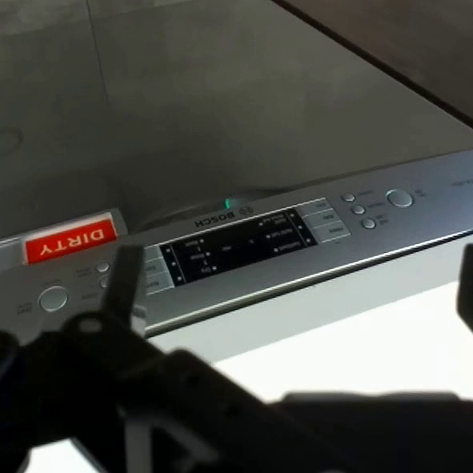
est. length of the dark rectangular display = 119 mm
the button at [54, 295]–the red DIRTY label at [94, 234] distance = 78 mm
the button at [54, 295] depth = 446 mm
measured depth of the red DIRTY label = 509 mm
